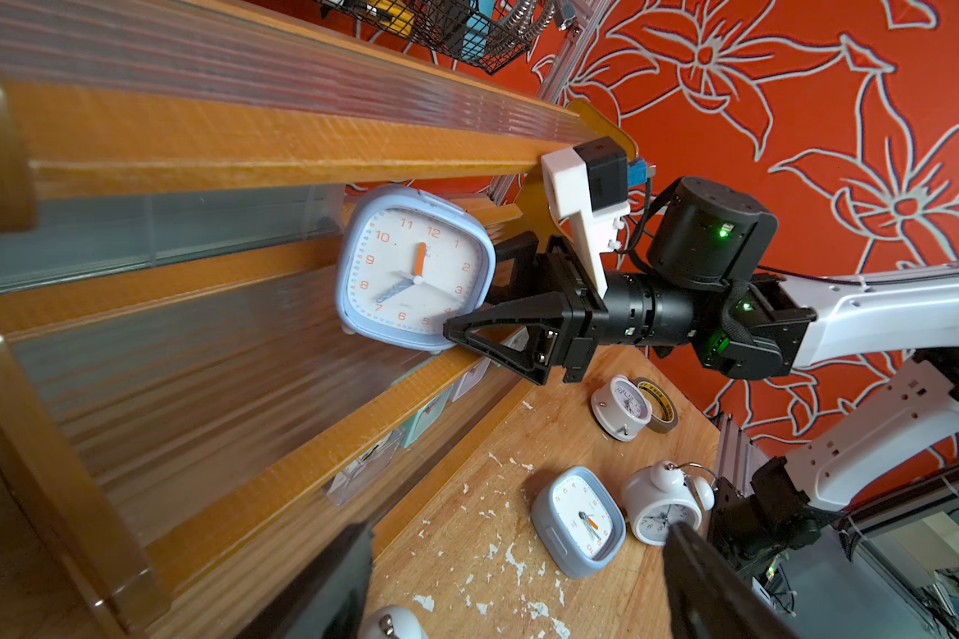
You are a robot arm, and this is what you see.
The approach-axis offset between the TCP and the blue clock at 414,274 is 6.5 in.
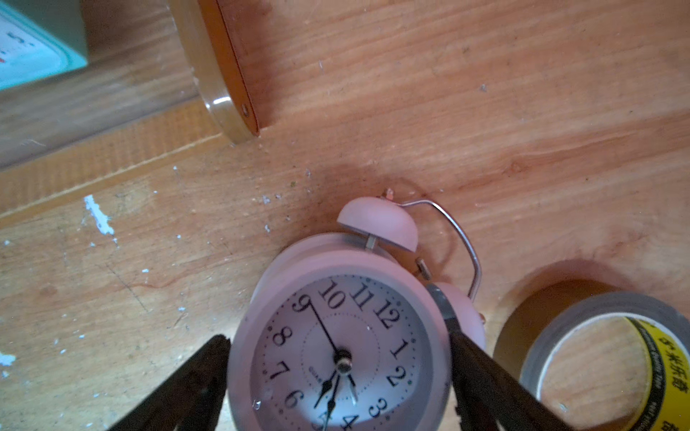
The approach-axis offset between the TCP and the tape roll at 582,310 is 0.9 in.
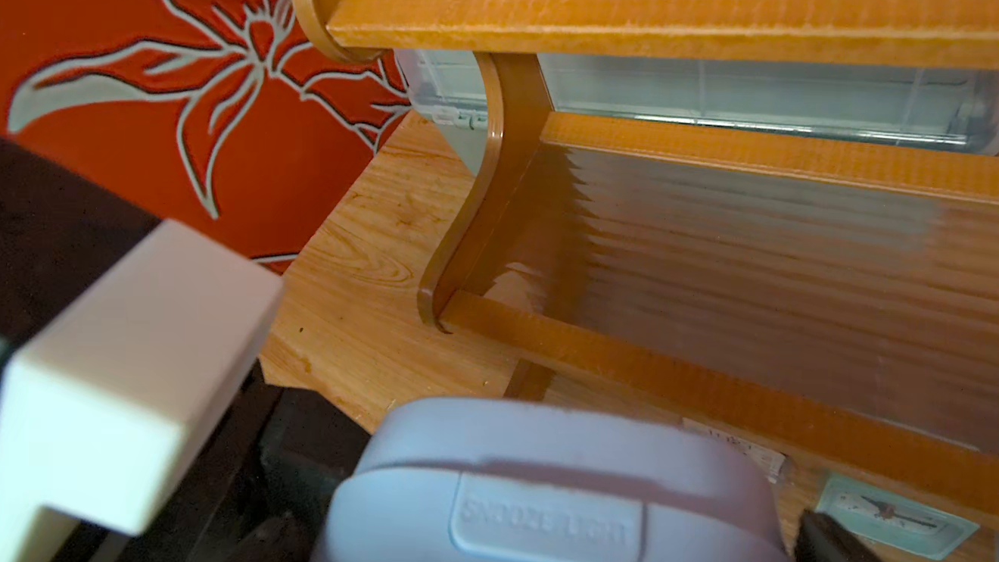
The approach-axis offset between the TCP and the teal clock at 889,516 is 4.5 in.
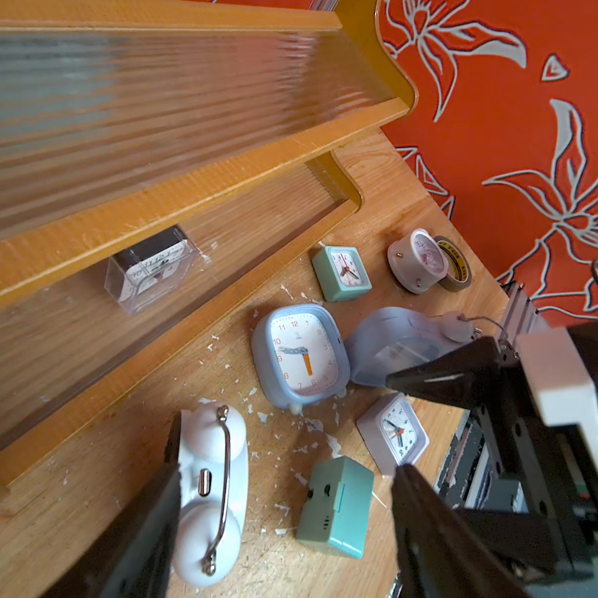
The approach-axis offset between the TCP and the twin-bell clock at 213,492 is 2.3 in.
